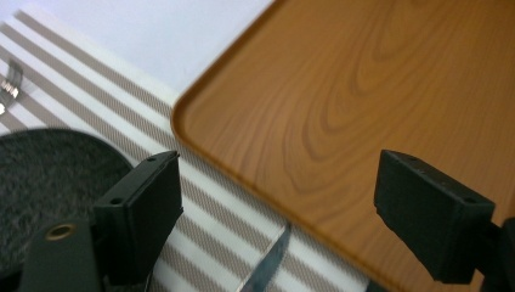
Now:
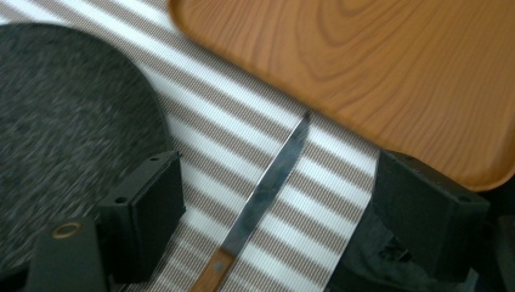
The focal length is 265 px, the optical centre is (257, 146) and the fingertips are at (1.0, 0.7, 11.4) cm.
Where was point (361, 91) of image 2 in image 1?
[341, 207]
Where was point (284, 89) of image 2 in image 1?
[268, 200]
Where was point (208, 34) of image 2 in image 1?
[204, 142]
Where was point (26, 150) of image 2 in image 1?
[22, 242]
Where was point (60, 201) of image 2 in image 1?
out of view
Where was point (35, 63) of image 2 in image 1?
[49, 163]
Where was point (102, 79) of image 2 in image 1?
[104, 180]
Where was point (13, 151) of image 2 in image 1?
[11, 241]
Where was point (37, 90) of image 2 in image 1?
[45, 186]
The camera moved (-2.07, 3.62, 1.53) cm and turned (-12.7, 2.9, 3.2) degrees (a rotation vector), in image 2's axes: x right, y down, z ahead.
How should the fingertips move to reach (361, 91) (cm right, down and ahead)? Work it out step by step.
In image 1: (341, 207)
Lens distortion: small
Without the rotation = (341, 207) rotated by (12.7, -2.9, -3.2) degrees = (326, 143)
Parallax in y = 143 − 91 = 52 px
Pixels from centre = 143 − 146 = -3 px
Depth = (focal length × move down − pixels from centre × move ahead) ÷ parallax = (265 × 3.62 − (-3) × 1.53) ÷ 52 = (959.3 − (-4.59)) ÷ 52 = 963.89 ÷ 52 = 18.5 cm
Right of the camera = (x − centre x) × depth ÷ focal length = (361 − 257) × 18.5 ÷ 265 = 7.3 cm
Down from the camera = (y − centre y) × depth ÷ focal length = (91 − 146) × 18.5 ÷ 265 = -3.8 cm
Offset = (right, down, depth) − fingertips = (7.3, -3.8, 18.5) − (1.0, 0.7, 11.4) = (6.3, -4.5, 7.1) cm
If I closed now, would that point be between the fingertips? no
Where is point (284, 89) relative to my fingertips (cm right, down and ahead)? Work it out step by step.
In image 1: (268, 200)
Lens distortion: small
Without the rotation = (268, 200) rotated by (12.7, -2.9, -3.2) degrees = (256, 140)
Parallax in y = 140 − 89 = 51 px
Pixels from centre = 140 − 146 = -6 px
Depth = (focal length × move down − pixels from centre × move ahead) ÷ parallax = (265 × 3.62 − (-6) × 1.53) ÷ 51 = (959.3 − (-9.18)) ÷ 51 = 968.48 ÷ 51 = 19.0 cm
Right of the camera = (x − centre x) × depth ÷ focal length = (284 − 257) × 19.0 ÷ 265 = 1.9 cm
Down from the camera = (y − centre y) × depth ÷ focal length = (89 − 146) × 19.0 ÷ 265 = -4.1 cm
Offset = (right, down, depth) − fingertips = (1.9, -4.1, 19.0) − (1.0, 0.7, 11.4) = (0.9, -4.8, 7.6) cm
If I closed now, would that point be between the fingertips? no
